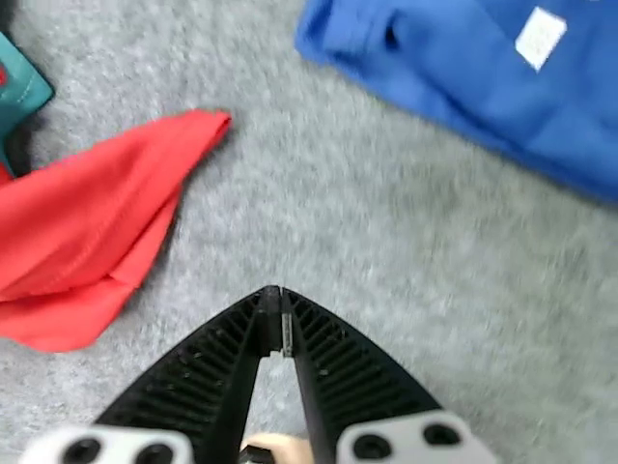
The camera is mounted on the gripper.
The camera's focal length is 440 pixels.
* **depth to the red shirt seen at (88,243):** 18 cm.
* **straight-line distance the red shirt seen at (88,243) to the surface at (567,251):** 21 cm.
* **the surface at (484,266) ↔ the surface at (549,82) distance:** 8 cm.
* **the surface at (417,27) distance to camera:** 18 cm.
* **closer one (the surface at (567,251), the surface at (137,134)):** The surface at (137,134).
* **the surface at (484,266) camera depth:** 21 cm.
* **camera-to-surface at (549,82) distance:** 19 cm.
